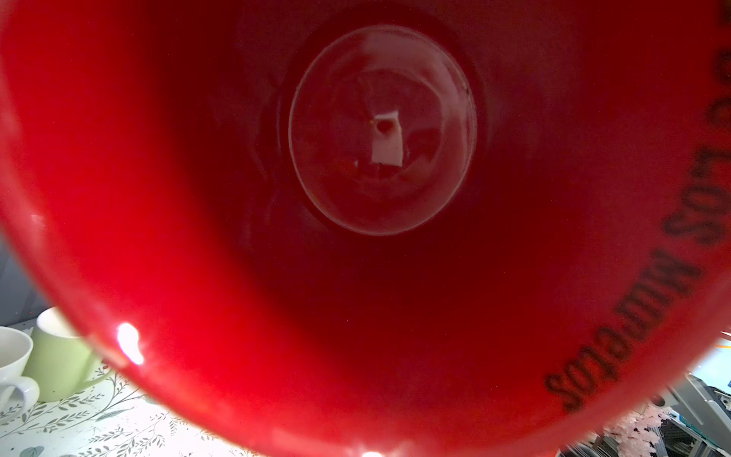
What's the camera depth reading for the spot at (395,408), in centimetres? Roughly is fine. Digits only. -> 7
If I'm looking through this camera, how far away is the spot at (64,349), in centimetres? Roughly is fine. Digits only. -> 34
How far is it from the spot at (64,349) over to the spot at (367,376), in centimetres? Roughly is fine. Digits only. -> 49
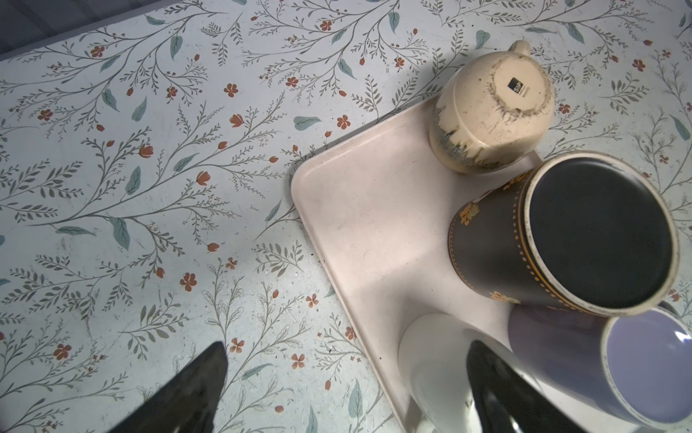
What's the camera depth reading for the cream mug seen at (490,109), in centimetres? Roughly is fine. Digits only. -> 20
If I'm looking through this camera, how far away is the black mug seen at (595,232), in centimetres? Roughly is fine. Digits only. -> 16
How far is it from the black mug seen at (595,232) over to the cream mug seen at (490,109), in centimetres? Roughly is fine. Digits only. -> 11
